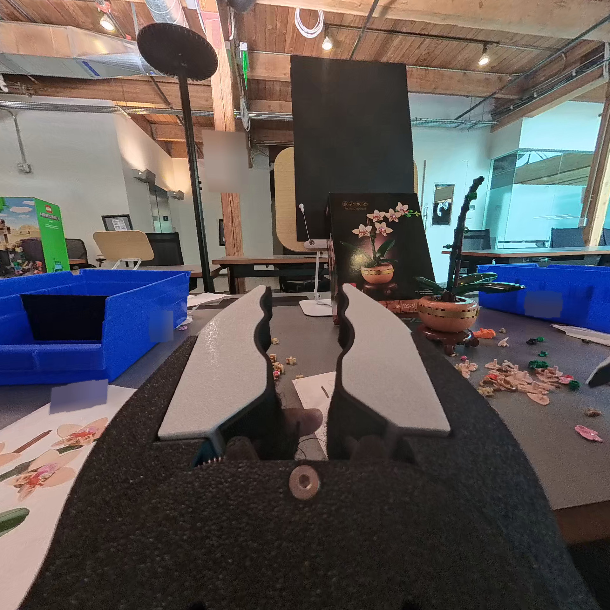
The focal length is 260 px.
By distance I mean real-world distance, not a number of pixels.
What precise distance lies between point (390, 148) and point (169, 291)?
577mm

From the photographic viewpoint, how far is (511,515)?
0.05 metres

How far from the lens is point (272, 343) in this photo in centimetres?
41.4

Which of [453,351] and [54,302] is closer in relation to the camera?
[453,351]

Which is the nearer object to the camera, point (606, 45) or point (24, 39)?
point (24, 39)

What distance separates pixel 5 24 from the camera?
7.818 feet

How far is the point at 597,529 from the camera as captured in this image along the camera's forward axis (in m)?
0.15

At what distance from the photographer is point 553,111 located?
431.0cm

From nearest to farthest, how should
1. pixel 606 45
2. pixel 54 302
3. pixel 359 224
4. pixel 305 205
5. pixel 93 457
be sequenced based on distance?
1. pixel 93 457
2. pixel 54 302
3. pixel 359 224
4. pixel 305 205
5. pixel 606 45

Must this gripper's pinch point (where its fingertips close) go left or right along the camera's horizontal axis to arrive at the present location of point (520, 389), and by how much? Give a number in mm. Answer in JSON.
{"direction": "right", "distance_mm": 229}

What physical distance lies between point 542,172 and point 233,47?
544.1 centimetres

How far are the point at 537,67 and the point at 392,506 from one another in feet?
19.04

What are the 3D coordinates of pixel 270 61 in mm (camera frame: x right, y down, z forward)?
(-487, -3403, 3581)

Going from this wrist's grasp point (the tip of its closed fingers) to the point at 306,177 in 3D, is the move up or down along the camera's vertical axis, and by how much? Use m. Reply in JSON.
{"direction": "up", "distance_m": 0.281}

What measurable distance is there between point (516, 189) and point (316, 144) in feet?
19.45

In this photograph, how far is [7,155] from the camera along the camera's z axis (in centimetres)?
388.7

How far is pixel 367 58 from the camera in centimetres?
368.8

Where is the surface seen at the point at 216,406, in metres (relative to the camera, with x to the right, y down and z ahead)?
(-0.024, 0.027, 0.068)

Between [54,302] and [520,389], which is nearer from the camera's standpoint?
[520,389]

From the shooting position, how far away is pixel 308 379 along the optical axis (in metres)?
0.29

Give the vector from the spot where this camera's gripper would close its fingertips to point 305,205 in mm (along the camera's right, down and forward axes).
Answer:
(2, -216, 433)

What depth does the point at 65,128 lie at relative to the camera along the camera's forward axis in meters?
3.92

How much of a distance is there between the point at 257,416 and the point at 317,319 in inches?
18.84

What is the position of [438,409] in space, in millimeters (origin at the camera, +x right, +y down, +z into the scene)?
(35, 27, 67)

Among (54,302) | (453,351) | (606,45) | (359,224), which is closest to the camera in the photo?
(453,351)

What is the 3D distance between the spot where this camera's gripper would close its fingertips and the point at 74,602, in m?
0.12

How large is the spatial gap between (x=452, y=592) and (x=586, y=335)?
582 mm
